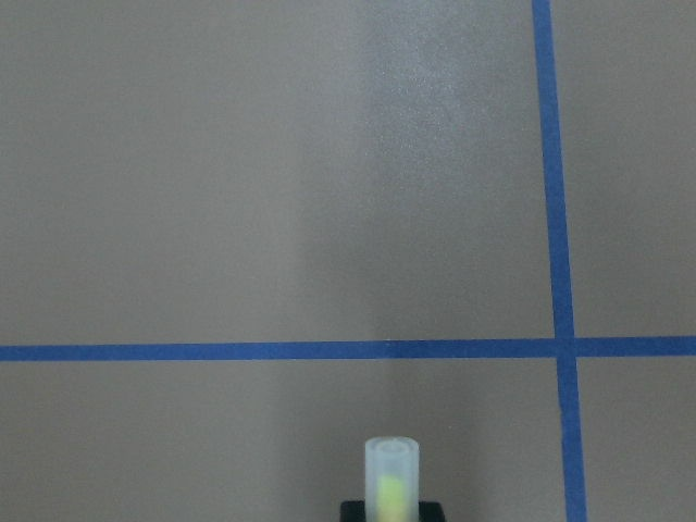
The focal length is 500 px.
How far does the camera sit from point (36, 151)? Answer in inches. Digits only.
13.5
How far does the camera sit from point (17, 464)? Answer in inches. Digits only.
12.5
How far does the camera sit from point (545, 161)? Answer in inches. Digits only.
11.1
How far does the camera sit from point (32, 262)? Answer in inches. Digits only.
13.2
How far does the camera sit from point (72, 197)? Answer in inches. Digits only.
13.1
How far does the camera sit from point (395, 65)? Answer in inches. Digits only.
12.0
